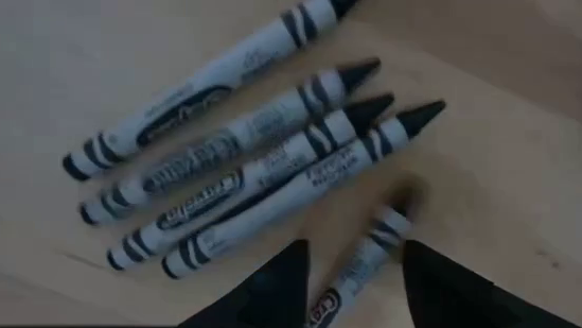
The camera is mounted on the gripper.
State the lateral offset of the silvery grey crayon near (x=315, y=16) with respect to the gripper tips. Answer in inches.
About 0.5 inches left, I think.
